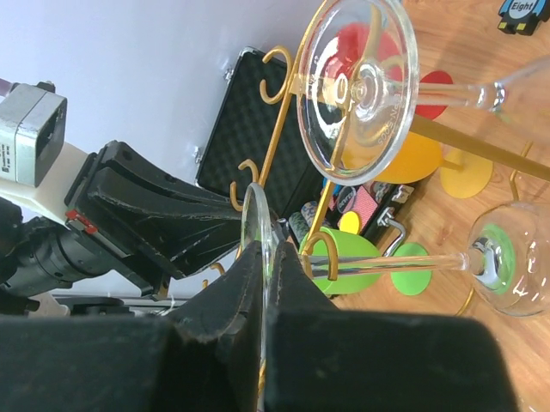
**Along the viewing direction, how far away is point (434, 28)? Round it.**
The depth is 55 cm.

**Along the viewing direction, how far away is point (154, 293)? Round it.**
The depth is 26 cm.

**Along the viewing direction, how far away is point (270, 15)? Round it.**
The depth is 65 cm.

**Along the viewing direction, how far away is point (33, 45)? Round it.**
The depth is 57 cm.

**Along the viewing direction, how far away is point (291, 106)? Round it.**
The depth is 69 cm.

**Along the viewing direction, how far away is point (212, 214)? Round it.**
The depth is 25 cm.

